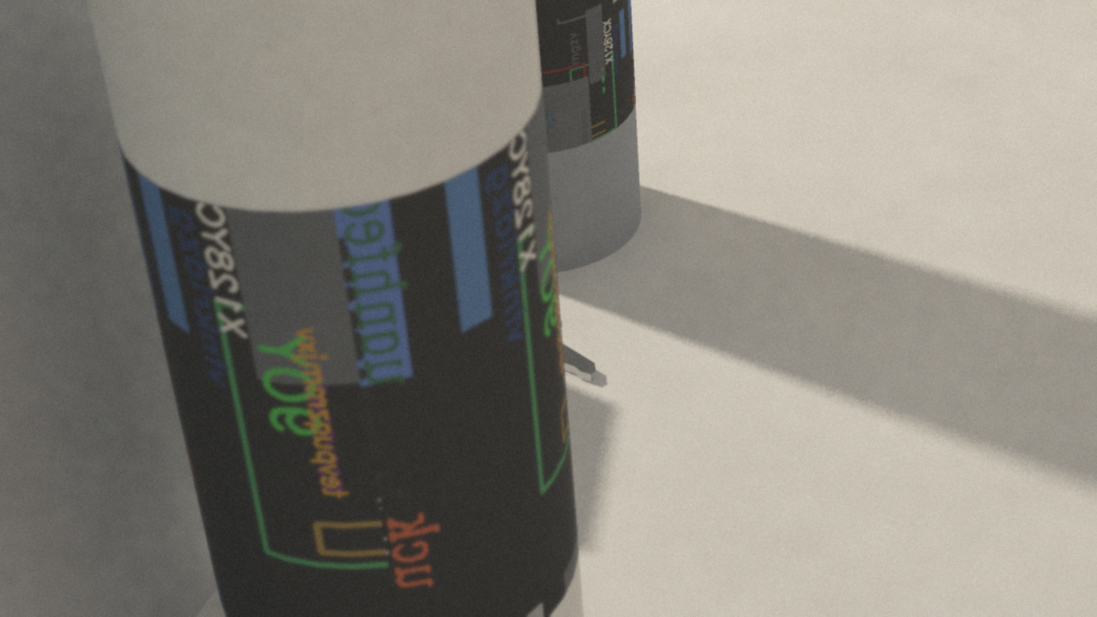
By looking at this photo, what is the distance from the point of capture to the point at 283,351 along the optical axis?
1.120 ft

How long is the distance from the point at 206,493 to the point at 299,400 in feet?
0.146

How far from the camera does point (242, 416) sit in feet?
1.163

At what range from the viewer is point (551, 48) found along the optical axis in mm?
532

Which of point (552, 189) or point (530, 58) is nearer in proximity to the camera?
point (530, 58)

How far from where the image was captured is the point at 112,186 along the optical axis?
403 mm

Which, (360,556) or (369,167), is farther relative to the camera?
(360,556)

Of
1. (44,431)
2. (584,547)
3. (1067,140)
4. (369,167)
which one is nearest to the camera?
(369,167)

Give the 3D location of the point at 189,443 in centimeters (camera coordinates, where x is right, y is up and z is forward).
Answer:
(-6.8, -2.6, 37.8)

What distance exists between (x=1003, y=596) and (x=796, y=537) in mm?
50

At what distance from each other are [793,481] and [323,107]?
215mm

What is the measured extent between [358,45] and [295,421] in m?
0.075

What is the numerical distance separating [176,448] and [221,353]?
0.336ft

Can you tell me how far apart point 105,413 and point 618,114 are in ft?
0.647

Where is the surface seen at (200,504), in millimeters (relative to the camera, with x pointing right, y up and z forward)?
(-69, -39, 392)

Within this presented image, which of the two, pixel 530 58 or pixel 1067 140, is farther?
pixel 1067 140

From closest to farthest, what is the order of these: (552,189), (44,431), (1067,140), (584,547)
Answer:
(44,431) → (584,547) → (552,189) → (1067,140)

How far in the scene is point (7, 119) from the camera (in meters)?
0.367

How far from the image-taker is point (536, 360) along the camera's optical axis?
36.7cm

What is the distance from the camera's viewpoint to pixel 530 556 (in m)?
0.386

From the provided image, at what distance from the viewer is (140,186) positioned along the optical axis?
1.117 ft

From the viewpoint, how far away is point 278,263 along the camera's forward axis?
1.085 feet

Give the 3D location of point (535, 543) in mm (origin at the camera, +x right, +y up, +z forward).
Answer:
(-3, -46, 386)
